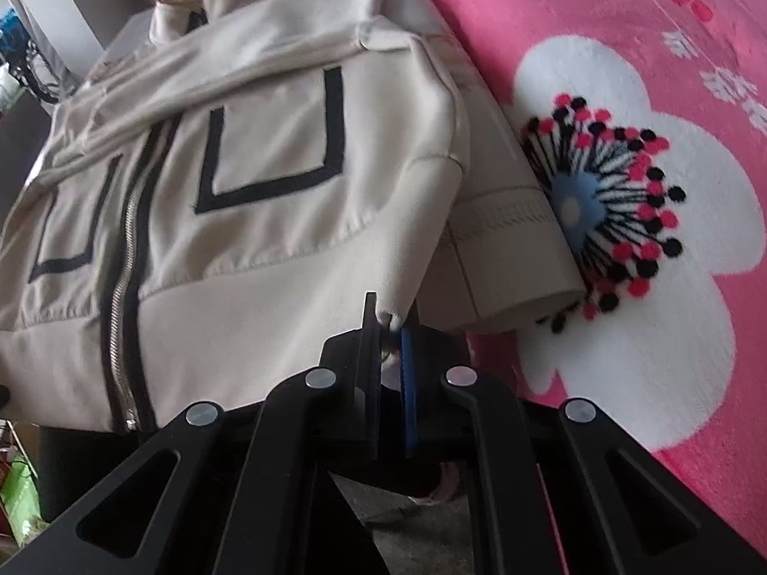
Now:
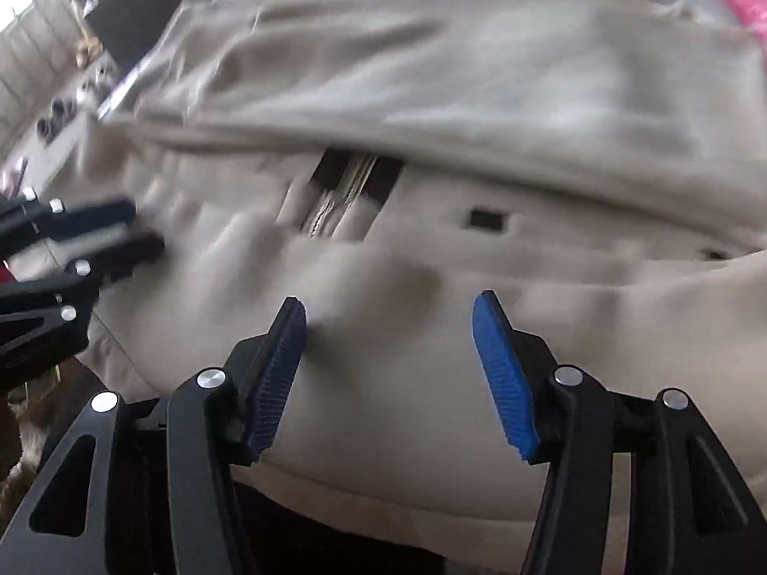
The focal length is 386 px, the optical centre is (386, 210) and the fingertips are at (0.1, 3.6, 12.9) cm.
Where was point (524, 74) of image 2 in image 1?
[232, 52]
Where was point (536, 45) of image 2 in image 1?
[238, 37]
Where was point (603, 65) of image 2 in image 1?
[272, 28]
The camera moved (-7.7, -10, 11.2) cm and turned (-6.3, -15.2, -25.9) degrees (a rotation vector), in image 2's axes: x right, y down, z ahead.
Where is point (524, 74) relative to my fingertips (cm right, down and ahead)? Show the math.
Match in image 1: (232, 52)
Lens distortion: too large to triangulate
Depth ~ 18.7 cm
Right of the camera ~ 7.4 cm
Down from the camera ~ -7.2 cm
From the fingertips = (right, down, depth) - fingertips = (7.4, -7.2, 18.7) - (0.1, 3.6, 12.9) = (7.3, -10.8, 5.8) cm
Between the fingers? no
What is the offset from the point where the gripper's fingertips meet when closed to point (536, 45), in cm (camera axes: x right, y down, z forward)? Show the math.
Match in image 1: (238, 37)
Lens distortion: too large to triangulate
Depth ~ 19.4 cm
Right of the camera ~ 8.5 cm
Down from the camera ~ -9.4 cm
From the fingertips = (right, down, depth) - fingertips = (8.5, -9.4, 19.4) - (0.1, 3.6, 12.9) = (8.4, -13.0, 6.5) cm
Between the fingers? no
